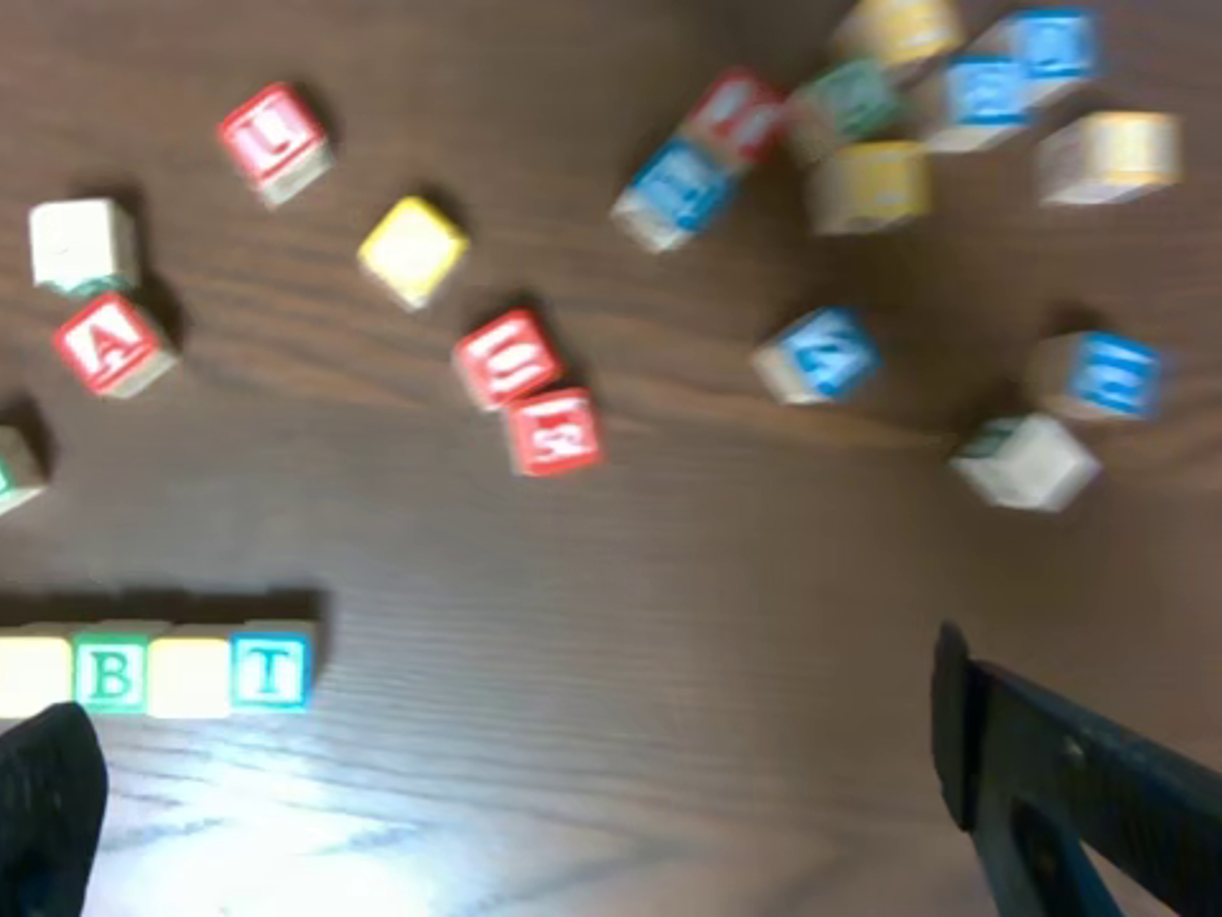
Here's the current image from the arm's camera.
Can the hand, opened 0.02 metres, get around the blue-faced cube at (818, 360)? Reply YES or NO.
NO.
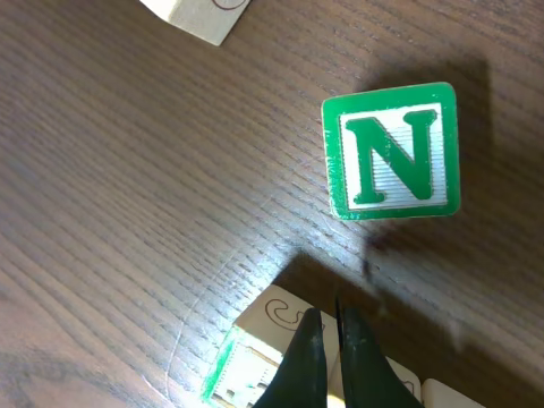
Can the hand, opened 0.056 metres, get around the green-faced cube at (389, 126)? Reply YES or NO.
YES.
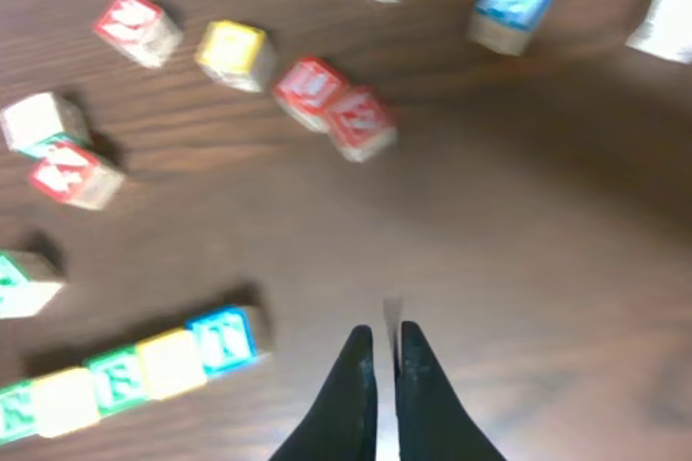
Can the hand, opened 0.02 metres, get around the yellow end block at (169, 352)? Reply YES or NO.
NO.
